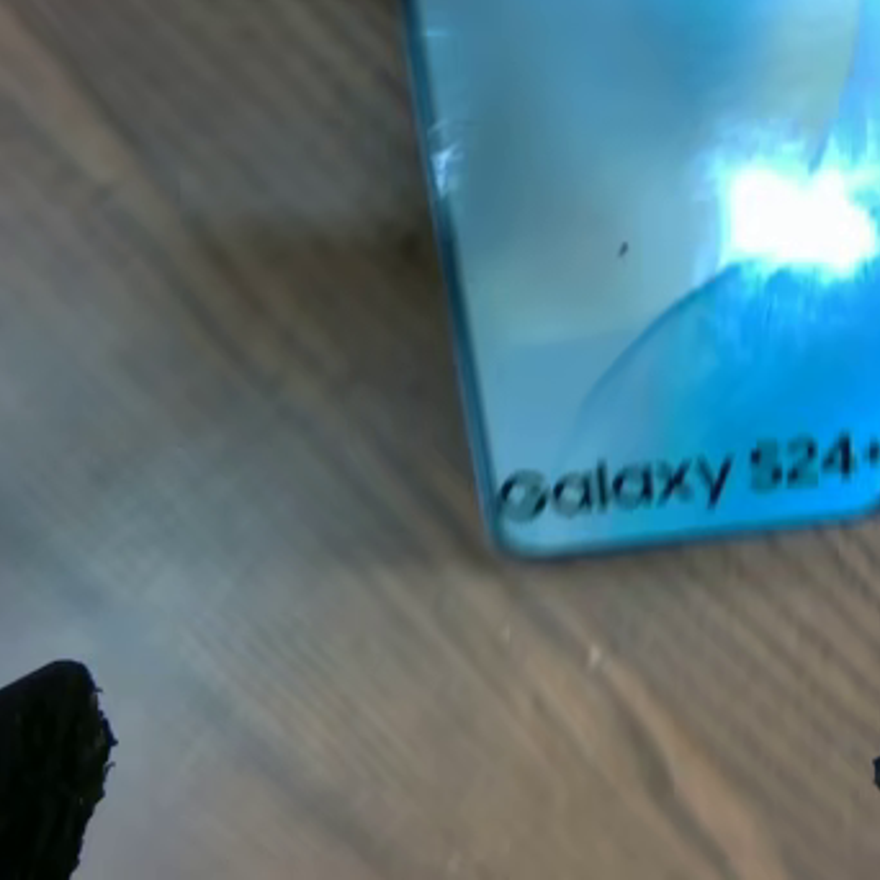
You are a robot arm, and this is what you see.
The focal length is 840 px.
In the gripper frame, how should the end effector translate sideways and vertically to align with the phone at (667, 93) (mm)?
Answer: right by 25 mm / up by 60 mm
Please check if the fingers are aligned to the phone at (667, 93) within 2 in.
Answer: no
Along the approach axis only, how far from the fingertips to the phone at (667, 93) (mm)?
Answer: around 67 mm
